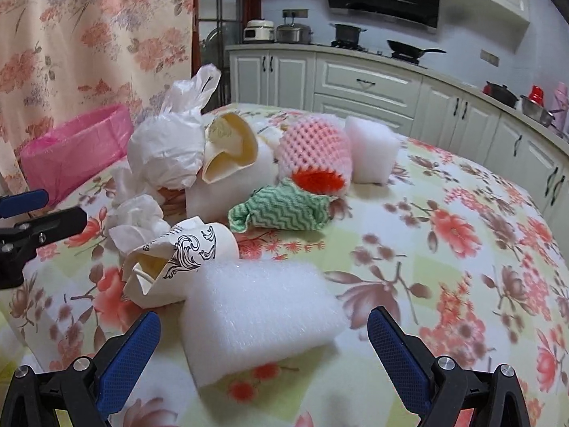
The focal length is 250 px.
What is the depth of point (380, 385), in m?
0.13
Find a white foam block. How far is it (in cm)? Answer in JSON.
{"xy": [370, 149], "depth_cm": 25.0}
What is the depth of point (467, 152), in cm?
116.9
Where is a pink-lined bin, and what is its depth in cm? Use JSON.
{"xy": [77, 149], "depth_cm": 28.6}
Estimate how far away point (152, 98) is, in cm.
60.9
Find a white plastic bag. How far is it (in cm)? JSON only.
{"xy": [168, 153], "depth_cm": 18.5}
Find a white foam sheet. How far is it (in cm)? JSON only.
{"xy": [259, 319], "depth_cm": 11.5}
